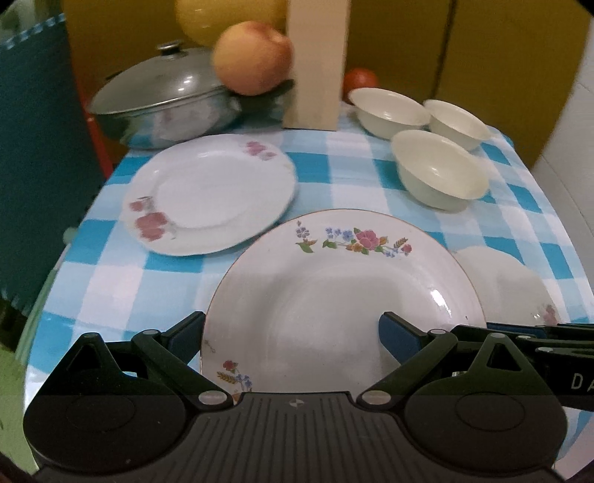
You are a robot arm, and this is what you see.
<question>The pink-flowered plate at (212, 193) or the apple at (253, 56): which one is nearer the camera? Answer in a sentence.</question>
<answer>Out of the pink-flowered plate at (212, 193) and the apple at (253, 56), closest to the camera is the apple.</answer>
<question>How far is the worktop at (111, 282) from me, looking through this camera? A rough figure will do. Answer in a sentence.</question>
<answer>In this image, the depth of the worktop at (111, 282) is roughly 20 centimetres.</answer>
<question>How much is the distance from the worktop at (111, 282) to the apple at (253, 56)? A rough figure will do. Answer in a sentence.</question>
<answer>The straight-line distance between the worktop at (111, 282) and the apple at (253, 56) is 23 centimetres.</answer>
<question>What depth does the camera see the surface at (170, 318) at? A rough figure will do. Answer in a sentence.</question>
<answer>In camera coordinates, the surface at (170, 318) has a depth of 19 centimetres.</answer>
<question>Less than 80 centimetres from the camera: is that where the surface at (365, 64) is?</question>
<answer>Yes</answer>
